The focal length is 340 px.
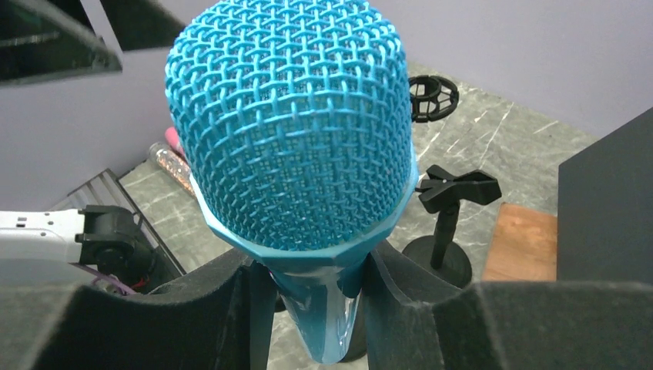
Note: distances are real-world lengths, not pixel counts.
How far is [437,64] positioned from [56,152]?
0.849 metres

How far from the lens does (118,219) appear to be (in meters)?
0.499

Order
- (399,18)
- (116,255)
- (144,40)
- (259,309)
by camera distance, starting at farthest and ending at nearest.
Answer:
(399,18), (116,255), (144,40), (259,309)

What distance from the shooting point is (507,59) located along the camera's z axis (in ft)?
2.196

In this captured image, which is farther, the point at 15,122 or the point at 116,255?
the point at 15,122

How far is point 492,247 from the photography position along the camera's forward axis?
1.703 feet

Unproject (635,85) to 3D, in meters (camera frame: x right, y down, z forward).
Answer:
(0.496, -0.160, 0.541)

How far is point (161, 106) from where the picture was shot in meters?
0.768

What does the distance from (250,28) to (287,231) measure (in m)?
0.041

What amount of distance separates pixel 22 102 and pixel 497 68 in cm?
90.6

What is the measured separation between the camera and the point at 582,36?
1.809ft

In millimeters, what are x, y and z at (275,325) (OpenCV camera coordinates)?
(-87, 216, 506)

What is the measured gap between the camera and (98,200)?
0.707 metres

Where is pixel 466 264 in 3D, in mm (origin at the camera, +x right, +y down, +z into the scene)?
(203, 123, 505)

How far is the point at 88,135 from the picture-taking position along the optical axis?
2.257 feet

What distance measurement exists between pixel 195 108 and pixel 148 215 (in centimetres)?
70.4

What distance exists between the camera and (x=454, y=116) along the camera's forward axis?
0.710 metres

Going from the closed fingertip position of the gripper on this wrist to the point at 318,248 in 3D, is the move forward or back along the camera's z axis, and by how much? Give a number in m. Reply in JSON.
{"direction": "back", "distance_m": 0.074}

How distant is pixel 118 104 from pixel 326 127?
79.9 cm

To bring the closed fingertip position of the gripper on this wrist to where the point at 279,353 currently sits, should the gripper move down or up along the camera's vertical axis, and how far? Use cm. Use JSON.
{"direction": "down", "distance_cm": 22.7}

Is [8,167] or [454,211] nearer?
[454,211]

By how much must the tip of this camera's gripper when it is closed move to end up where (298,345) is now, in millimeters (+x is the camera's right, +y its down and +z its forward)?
(-44, 218, 336)

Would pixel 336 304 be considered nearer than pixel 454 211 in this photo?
Yes

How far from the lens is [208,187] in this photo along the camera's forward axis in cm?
7.0

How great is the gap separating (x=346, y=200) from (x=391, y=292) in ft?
0.070

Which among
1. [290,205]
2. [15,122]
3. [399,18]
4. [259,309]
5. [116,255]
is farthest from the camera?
[399,18]

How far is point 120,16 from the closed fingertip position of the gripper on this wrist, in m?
0.264
